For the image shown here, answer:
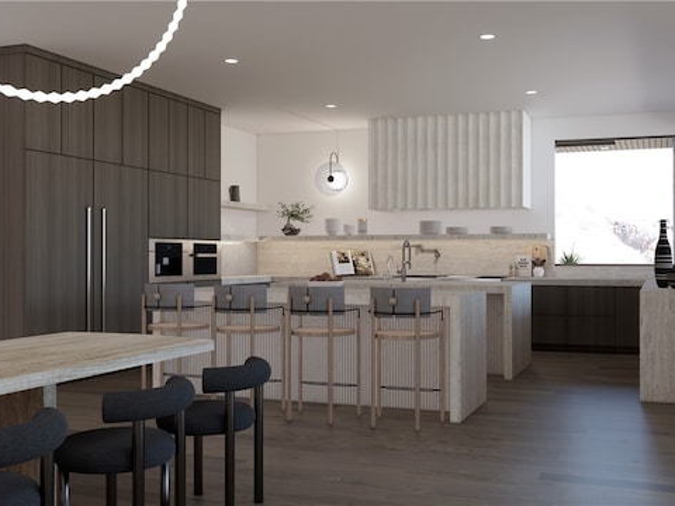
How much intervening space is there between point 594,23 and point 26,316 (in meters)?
4.82

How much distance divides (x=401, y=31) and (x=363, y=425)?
9.37 feet

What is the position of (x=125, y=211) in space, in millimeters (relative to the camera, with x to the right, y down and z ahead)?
(-1944, -381, 7552)

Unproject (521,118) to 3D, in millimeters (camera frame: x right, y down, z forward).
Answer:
(2046, -1497, 9005)

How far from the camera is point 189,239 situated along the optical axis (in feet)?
28.2

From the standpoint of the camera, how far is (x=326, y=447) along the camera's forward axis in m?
4.63

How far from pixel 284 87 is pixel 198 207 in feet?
5.56

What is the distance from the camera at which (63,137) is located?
6.85m

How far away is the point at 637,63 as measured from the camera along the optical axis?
22.4 ft

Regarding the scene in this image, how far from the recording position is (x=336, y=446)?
466 cm

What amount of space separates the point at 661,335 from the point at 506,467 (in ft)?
7.46

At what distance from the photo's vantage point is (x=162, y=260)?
8.10 m

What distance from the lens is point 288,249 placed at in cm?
1047

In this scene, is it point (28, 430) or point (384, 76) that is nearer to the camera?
point (28, 430)

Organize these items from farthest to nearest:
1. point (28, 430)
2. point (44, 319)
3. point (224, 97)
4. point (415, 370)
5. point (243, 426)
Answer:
point (224, 97), point (44, 319), point (415, 370), point (243, 426), point (28, 430)

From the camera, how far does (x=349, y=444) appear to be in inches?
185

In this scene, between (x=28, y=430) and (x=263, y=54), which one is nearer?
(x=28, y=430)

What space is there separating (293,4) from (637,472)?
3575 millimetres

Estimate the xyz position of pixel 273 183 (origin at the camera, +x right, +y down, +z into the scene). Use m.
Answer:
(-0.84, -0.91, 10.71)

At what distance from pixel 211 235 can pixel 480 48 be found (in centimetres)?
390

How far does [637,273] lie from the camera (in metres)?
9.22

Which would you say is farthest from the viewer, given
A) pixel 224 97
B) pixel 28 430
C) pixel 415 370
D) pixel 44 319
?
pixel 224 97

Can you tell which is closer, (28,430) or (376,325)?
(28,430)
